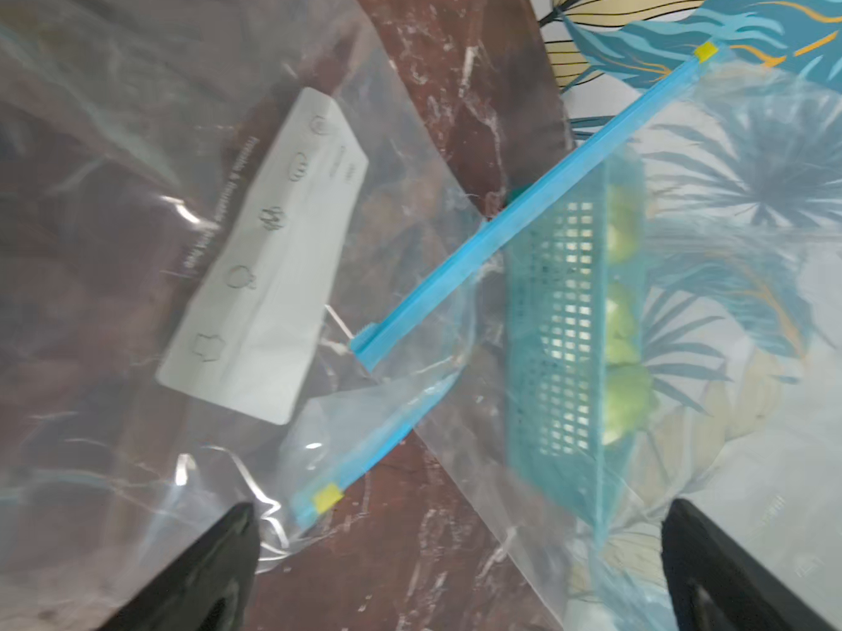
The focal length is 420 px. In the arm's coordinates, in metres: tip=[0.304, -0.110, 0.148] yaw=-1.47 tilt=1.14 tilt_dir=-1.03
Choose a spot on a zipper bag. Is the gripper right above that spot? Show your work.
Zipper bag: pixel (52, 175)
Where the gripper would land: (141, 413)
Gap right in the image ≈ -0.020 m
Gap up in the image ≈ 0.077 m
Image right, in the arm's axes = (cos(yaw), sin(yaw)) = (cos(-1.47), sin(-1.47)) = (0.101, -0.995)
Image up, in the arm's axes = (-sin(yaw), cos(yaw)) = (0.995, 0.101)
Move = gap right × image right + gap up × image up = -0.020 × (0.101, -0.995) + 0.077 × (0.995, 0.101) = (0.075, 0.028) m
New position = tip + move = (0.304, -0.110) + (0.075, 0.028) = (0.379, -0.082) m
Distance to move = √(0.075² + 0.028²) = 0.080 m
Lined up (within 0.02 m)? 0.080 ≥ 0.02, so no
